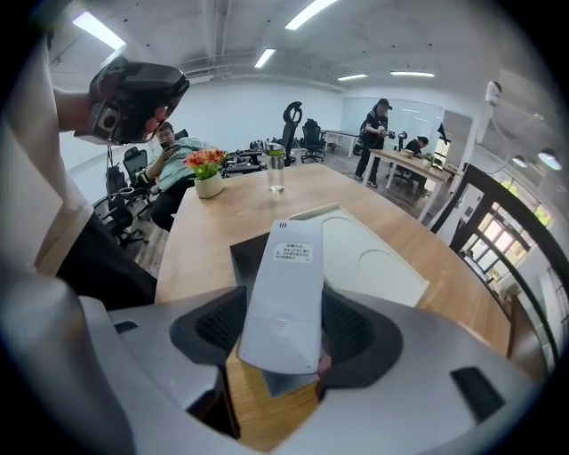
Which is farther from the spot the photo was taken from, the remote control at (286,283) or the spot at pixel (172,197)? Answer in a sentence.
As for the remote control at (286,283) and the spot at pixel (172,197), the farther away is the spot at pixel (172,197).

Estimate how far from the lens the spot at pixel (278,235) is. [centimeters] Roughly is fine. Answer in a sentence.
From the lens, the spot at pixel (278,235) is about 12 cm away.

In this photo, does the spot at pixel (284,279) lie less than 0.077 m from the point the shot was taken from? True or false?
false

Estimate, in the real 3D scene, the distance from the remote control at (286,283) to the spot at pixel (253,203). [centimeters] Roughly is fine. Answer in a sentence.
From the remote control at (286,283) to the spot at pixel (253,203) it is 40 cm.

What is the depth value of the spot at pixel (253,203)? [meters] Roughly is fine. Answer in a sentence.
From the viewpoint of this photo, the spot at pixel (253,203) is 0.46 m away.

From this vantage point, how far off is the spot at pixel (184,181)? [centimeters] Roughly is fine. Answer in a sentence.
The spot at pixel (184,181) has a depth from the camera of 104 cm.

